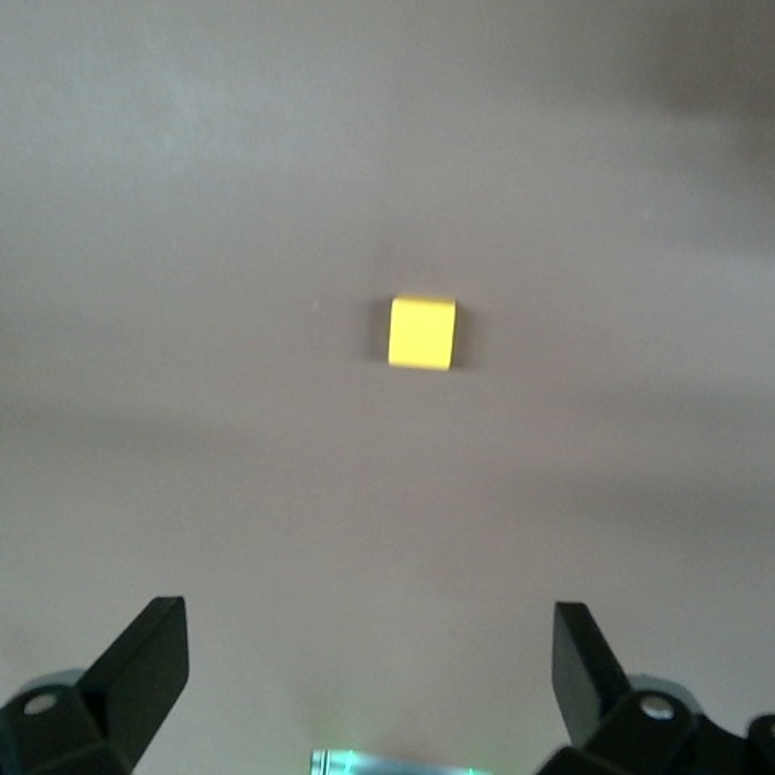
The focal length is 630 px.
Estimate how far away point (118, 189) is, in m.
0.529
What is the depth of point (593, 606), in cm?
60.0
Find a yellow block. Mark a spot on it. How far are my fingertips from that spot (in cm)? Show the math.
Where the fingertips would meet: pixel (376, 617), depth ≈ 16.4 cm
Yellow block: pixel (422, 322), depth ≈ 49.8 cm
Ahead = object depth − fingertip depth = 49.8 − 16.4 = 33.4 cm
Right of the fingertips ≈ 1.5 cm
Down from the fingertips ≈ -11.4 cm
Distance = √(ahead² + right² + down²) = √(33.4² + 1.5² + (-11.4)²) = 35.3 cm
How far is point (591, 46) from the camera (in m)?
0.477
